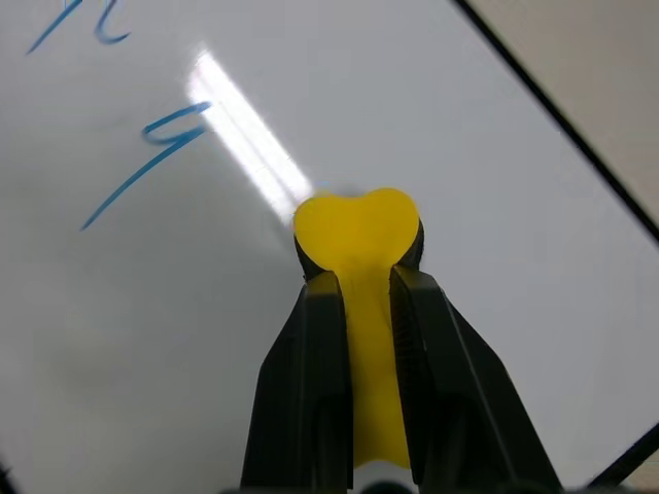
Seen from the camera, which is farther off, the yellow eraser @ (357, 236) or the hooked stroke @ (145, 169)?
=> It's the hooked stroke.
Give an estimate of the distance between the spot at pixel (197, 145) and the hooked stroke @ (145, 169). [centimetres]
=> Roughly 2.0 centimetres in a straight line.
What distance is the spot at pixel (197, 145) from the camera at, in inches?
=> About 5.6 inches from the camera.
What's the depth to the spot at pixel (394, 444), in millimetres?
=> 82 millimetres or so.
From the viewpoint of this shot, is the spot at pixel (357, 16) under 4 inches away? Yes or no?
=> No
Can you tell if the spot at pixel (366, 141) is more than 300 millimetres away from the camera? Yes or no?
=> No
